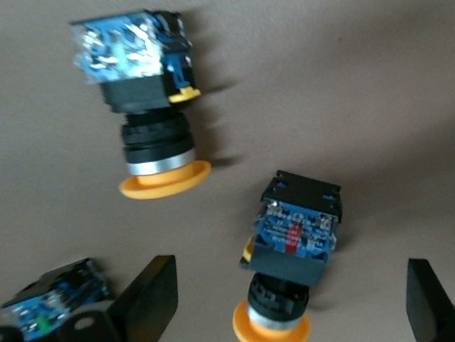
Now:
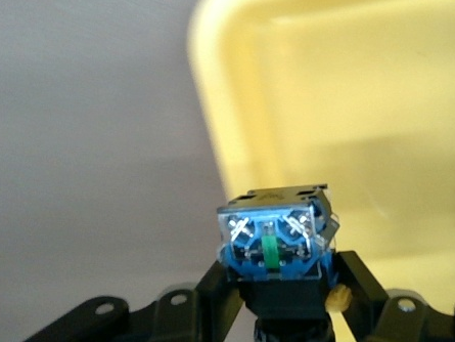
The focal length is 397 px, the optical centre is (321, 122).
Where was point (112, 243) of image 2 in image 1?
[339, 98]
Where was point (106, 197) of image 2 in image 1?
[322, 25]
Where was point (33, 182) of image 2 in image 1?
[217, 37]
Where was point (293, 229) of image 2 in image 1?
moved
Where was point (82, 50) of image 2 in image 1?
out of view
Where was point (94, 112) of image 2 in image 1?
out of view
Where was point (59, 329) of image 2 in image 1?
on the gripper
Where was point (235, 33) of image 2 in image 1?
out of view
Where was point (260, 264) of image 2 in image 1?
moved
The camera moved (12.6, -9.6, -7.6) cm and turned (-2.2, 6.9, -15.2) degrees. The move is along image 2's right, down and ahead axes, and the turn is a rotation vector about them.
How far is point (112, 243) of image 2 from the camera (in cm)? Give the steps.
In image 1: (339, 98)
Lens distortion: small
Without the rotation = (339, 98) rotated by (2.2, -6.9, 15.2) degrees = (299, 82)
Shift in x = 299 - 112 = 187 px
Pixels from centre = 299 - 321 = -22 px
Depth = (focal length × move right - pixels from centre × move ahead) / shift = (397 × 12.6 - (-22) × (-7.6)) / 187 = (5002.2 - 167.2) / 187 = 4835 / 187 = 25.9 cm
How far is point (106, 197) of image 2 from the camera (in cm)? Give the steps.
In image 1: (322, 25)
Lens distortion: small
Without the rotation = (322, 25) rotated by (2.2, -6.9, 15.2) degrees = (302, 6)
Shift in x = 302 - 106 = 196 px
Pixels from centre = 302 - 321 = -19 px
Depth = (focal length × move right - pixels from centre × move ahead) / shift = (397 × 12.6 - (-19) × (-7.6)) / 196 = (5002.2 - 144.4) / 196 = 4857.8 / 196 = 24.8 cm
